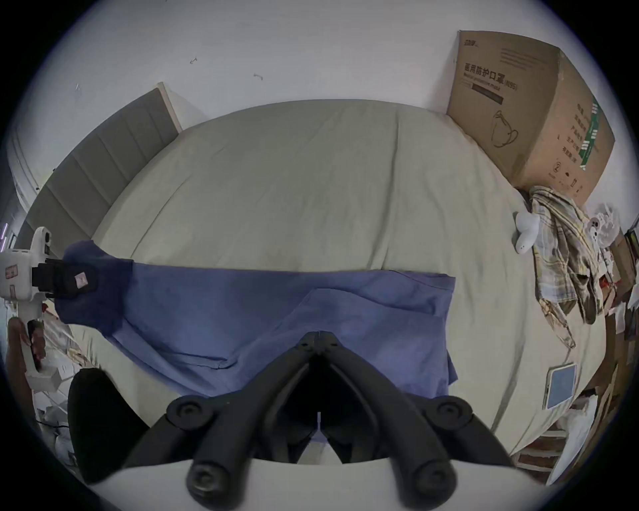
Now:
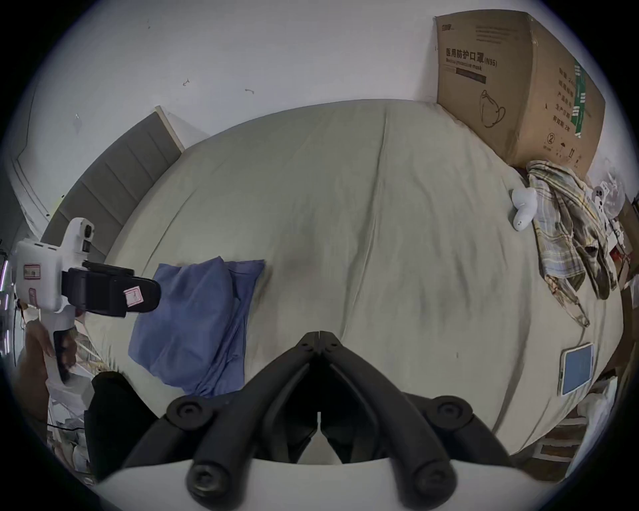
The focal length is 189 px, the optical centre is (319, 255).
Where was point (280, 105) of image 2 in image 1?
[288, 96]
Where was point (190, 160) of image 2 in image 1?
[188, 142]
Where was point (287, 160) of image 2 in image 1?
[295, 153]
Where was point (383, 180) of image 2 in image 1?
[397, 187]
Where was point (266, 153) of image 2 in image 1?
[272, 143]
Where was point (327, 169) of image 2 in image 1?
[340, 168]
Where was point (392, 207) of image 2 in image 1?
[406, 217]
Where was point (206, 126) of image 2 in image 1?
[208, 108]
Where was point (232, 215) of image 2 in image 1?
[233, 206]
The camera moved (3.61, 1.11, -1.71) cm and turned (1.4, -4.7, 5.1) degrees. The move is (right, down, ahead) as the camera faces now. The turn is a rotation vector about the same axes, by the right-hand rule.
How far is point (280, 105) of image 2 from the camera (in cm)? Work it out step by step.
Same point in image 1: (288, 96)
Lens distortion: too large to triangulate
Depth ≈ 74.3 cm
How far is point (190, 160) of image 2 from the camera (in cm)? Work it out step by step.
Same point in image 1: (188, 142)
Lens distortion: too large to triangulate
Depth ≈ 67.7 cm
